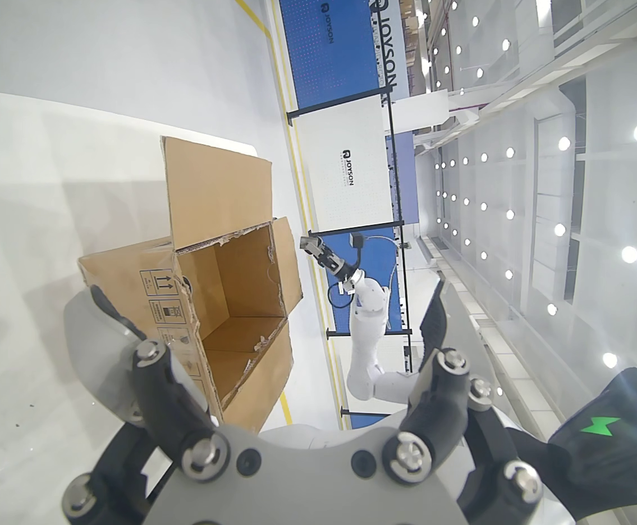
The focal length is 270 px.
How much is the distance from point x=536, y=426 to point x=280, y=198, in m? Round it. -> 5.20 m
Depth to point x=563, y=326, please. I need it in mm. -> 4500 mm
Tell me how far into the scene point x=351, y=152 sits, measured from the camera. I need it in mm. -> 3021 mm
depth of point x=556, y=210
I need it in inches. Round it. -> 179 in
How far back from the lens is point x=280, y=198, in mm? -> 2678 mm
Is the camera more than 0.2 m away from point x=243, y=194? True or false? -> true
